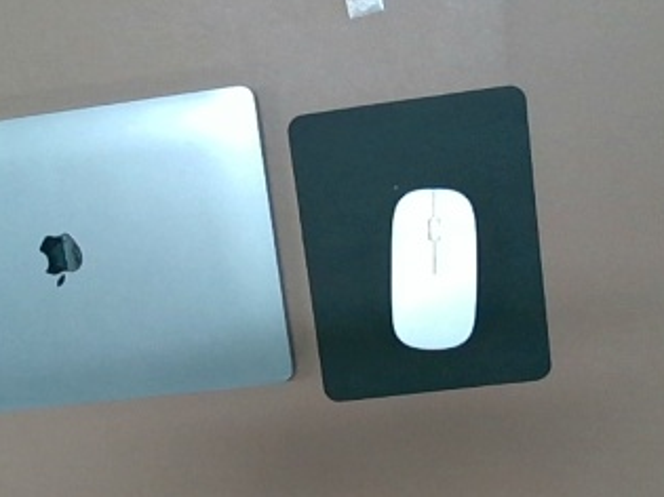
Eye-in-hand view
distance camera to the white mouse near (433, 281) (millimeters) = 574
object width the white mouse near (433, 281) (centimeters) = 6
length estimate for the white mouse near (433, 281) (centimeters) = 11
